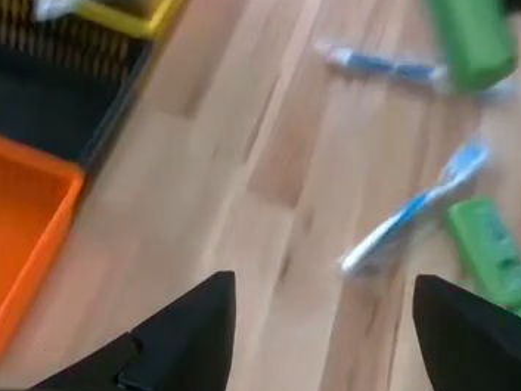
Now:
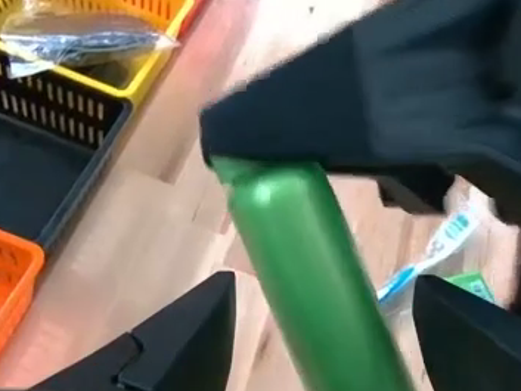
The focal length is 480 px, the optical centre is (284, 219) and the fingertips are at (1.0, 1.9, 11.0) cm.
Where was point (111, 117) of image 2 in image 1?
[134, 53]
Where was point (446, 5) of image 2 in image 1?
out of view
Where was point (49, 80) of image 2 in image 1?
[73, 20]
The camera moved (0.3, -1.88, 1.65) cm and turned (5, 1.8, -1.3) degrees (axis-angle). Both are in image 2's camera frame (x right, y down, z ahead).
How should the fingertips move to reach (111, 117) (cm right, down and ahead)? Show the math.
Match in image 1: (134, 53)
Lens distortion: small
Corrected for the turn = (134, 53) rotated by (-5, -1.8, 1.3) degrees = (125, 94)
Disparity in y = 94 - 117 = -23 px
Pixels from centre = 94 - 219 = -125 px
Depth = (focal length * move down - pixels from centre * move ahead) / disparity = (480 * (-1.88) - (-125) * 1.65) / (-23) = (-902.4 - (-206.25)) / (-23) = -696.15 / (-23) = 30.3 cm
Right of the camera = (x - centre x) * depth / focal length = (111 - 284) * 30.3 / 480 = -10.9 cm
Down from the camera = (y - centre y) * depth / focal length = (117 - 219) * 30.3 / 480 = -6.4 cm
From the fingertips = (right, down, depth) - fingertips = (-10.9, -6.4, 30.3) - (1.0, 1.9, 11.0) = (-11.9, -8.3, 19.3) cm
Would the fingertips close on that exact spot? no
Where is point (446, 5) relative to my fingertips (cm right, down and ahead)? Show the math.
Match in image 1: out of view, so can't triangulate
Estimated depth ≈ 10.0 cm
Right of the camera = (x - centre x) * depth / focal length = (446 - 284) * 10.0 / 480 = 3.4 cm
Down from the camera = (y - centre y) * depth / focal length = (5 - 219) * 10.0 / 480 = -4.5 cm
From the fingertips = (right, down, depth) - fingertips = (3.4, -4.5, 10.0) - (1.0, 1.9, 11.0) = (2.4, -6.4, -1.0) cm
Would the fingertips close on that exact spot? no
